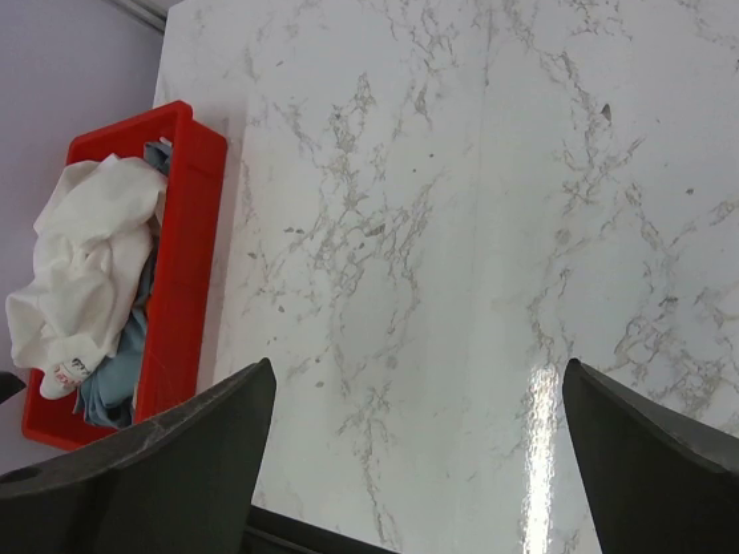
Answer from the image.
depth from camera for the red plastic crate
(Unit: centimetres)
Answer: 61.9
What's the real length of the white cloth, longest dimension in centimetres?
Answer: 27.3
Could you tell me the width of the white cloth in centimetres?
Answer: 12.0
